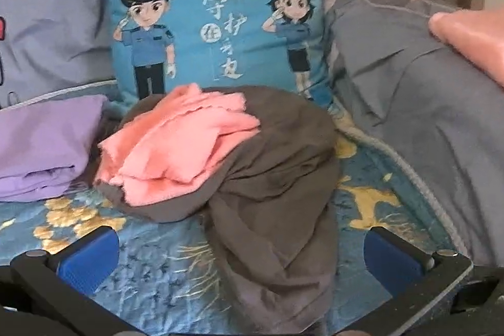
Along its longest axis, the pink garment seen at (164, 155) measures 20.3cm.
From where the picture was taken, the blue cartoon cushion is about 60.4cm away.
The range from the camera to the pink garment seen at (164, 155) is 44.7cm.
